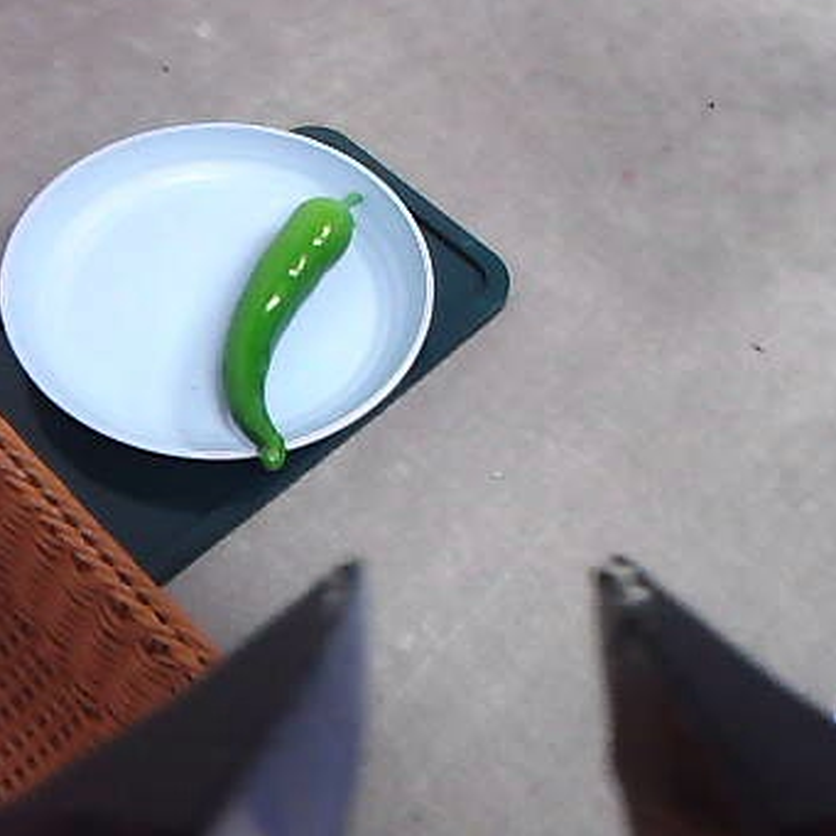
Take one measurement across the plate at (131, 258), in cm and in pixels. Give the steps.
Physical size ≈ 20.3 cm
Edges: (1, 291), (432, 291)
Apparent size = 432 - 1 = 431 px
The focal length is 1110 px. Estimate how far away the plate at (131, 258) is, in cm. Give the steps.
Distance from the camera = focal length × physical size / apparent size = 1110 × 20.3 / 431 = 52.3 cm
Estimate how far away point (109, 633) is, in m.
0.409
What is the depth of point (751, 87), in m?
0.706
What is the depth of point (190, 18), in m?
0.673
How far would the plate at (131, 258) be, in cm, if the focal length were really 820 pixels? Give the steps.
Distance from the camera = focal length × physical size / apparent size = 820 × 20.3 / 431 = 38.6 cm
